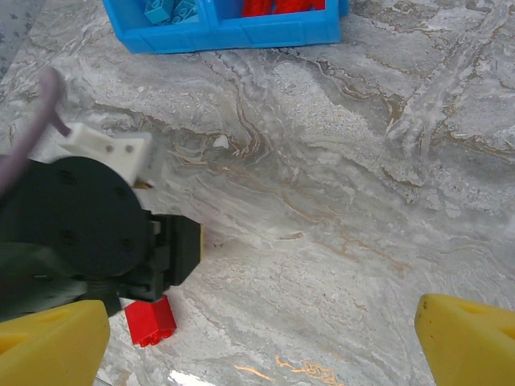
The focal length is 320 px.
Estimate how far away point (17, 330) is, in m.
0.07
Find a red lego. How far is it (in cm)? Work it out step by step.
Position in the image: (150, 321)
Edge pixels: (129, 327), (172, 315)
Size in pixels = √((172 − 129)² + (327 − 315)²) = 45 px
Physical size ≈ 4.2 cm
Depth = focal length × physical size / size in pixels = 320 × 4.2 / 45 = 29.9 cm
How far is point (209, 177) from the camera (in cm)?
37.5
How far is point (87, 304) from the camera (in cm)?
8.6
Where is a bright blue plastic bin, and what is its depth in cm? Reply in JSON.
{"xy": [220, 28], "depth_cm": 37.4}
